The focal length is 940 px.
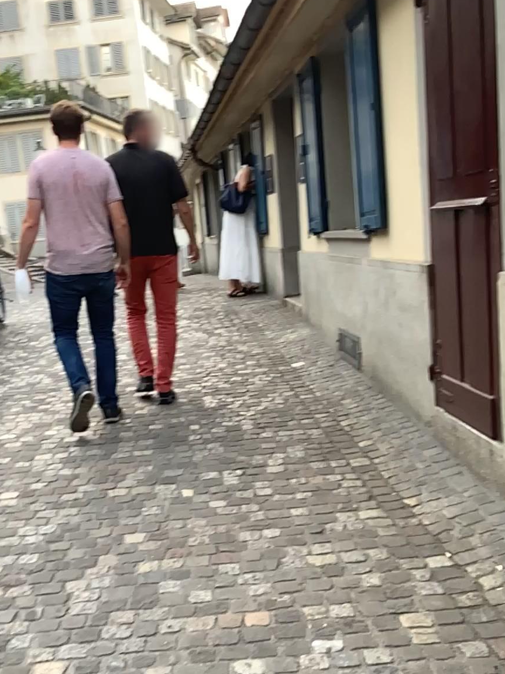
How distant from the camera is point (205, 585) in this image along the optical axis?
3.33 metres

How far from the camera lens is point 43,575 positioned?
3489mm

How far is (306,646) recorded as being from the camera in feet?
9.31

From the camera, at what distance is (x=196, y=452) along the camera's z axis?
16.0ft

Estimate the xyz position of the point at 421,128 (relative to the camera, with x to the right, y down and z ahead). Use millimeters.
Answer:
(819, -1009, 4675)

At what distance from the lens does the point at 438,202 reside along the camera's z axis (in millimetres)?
4229

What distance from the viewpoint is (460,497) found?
393 cm

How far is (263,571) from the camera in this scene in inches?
134

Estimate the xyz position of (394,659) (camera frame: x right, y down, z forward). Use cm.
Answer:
(42, 96, 272)

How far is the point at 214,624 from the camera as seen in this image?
9.93 feet

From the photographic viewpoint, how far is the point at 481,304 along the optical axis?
150 inches
